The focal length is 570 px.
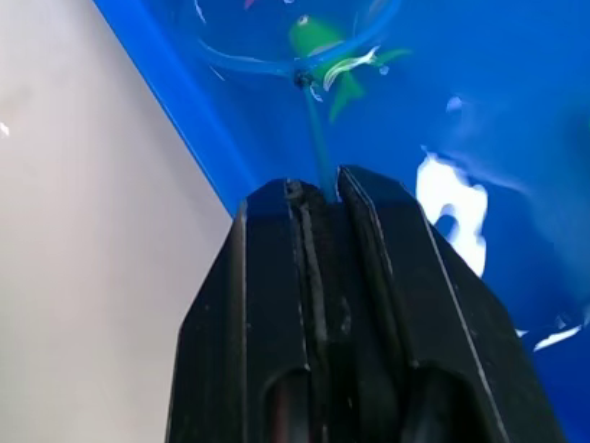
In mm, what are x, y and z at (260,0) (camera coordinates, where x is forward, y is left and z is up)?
(181, 11, 73)

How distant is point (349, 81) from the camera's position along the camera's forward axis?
17.4cm

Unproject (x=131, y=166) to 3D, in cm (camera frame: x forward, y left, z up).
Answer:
(21.0, 6.1, 2.1)

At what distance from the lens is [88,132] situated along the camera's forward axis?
8.51 inches

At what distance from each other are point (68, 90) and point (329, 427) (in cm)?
19.6

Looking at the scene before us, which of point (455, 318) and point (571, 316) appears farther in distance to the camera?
point (571, 316)

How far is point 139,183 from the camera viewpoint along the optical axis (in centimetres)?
20.9

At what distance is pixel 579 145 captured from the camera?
0.568ft

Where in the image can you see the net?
[299, 13]

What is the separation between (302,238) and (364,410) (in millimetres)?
22

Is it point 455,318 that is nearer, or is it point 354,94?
point 455,318

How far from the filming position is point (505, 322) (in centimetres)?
6.3

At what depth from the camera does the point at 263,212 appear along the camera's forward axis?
7.4 centimetres

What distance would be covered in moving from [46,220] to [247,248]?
174 millimetres

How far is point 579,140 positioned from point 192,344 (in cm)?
15.3

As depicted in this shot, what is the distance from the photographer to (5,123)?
0.22 meters

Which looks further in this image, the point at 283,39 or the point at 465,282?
the point at 283,39

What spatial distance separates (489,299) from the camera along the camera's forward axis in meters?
0.07
